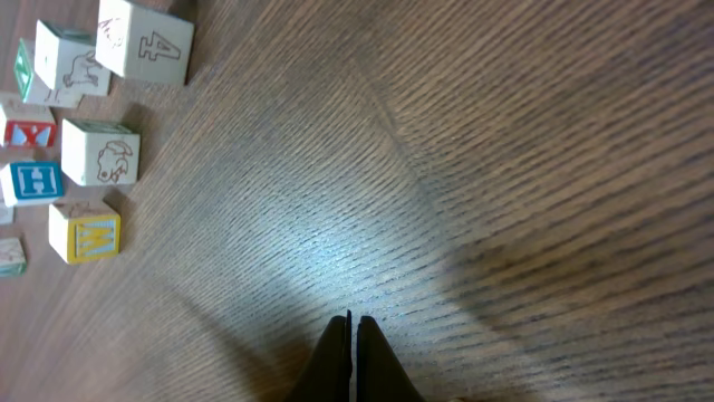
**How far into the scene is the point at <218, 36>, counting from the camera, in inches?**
approximately 6.4 in

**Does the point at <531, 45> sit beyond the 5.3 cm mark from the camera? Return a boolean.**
true

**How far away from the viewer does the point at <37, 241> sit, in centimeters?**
approximately 34.7 cm

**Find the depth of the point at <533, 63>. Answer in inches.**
approximately 3.6 in

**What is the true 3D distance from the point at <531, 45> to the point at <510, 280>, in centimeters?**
approximately 6.2 cm

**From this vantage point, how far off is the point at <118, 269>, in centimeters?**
approximately 24.5 cm

